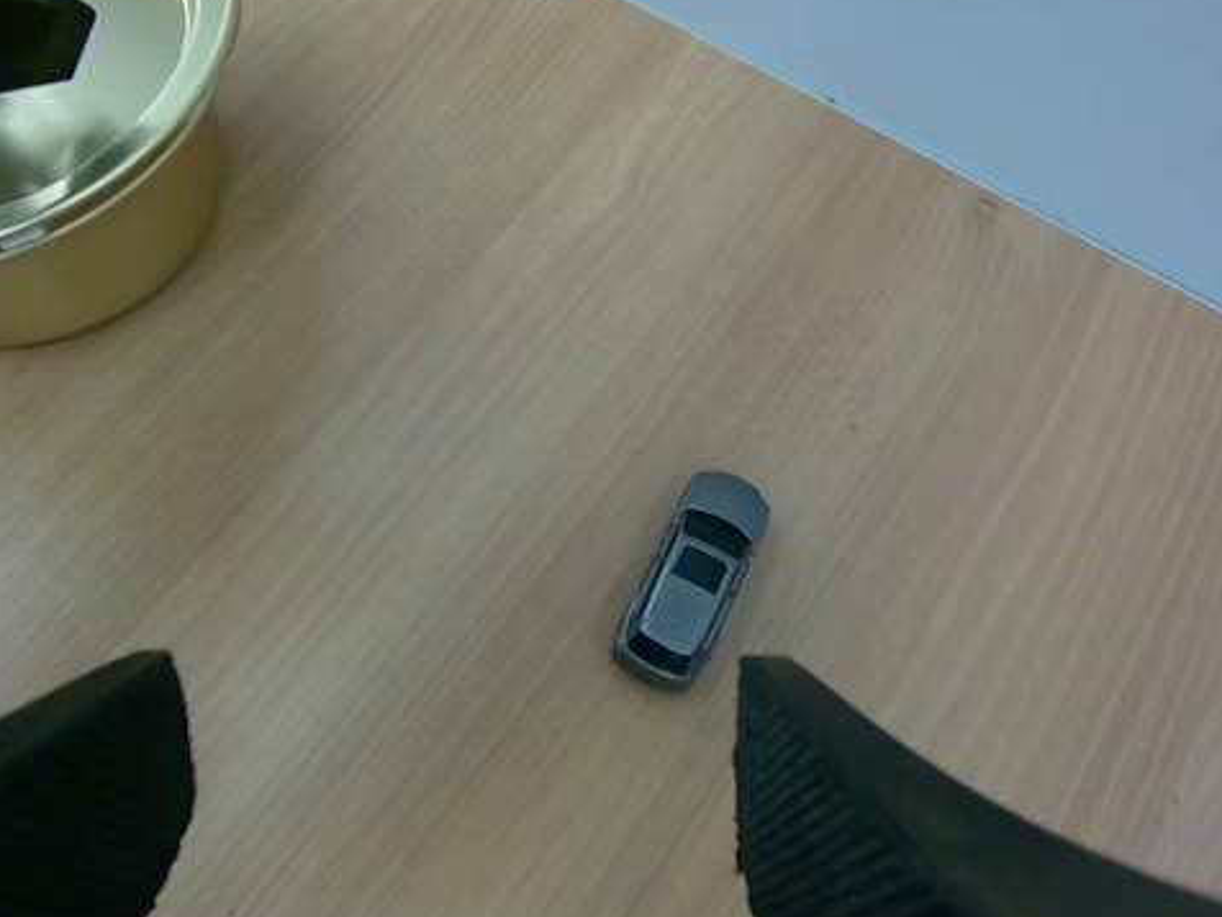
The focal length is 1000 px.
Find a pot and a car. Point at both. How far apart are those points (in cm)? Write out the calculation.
Pot: at (50, 206), depth ≈ 27.2 cm
Car: at (673, 620), depth ≈ 27.2 cm
Gap in the image plane ≈ 20.6 cm
Depth gap = 27.2 - 27.2 = 0.0 cm
Distance = sqrt(gap in the image plane^2 + depth gap^2) = sqrt(20.6^2 + 0.0^2) = 20.6 cm
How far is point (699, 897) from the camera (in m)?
0.26
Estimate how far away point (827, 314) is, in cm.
34.4
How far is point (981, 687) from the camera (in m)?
0.29
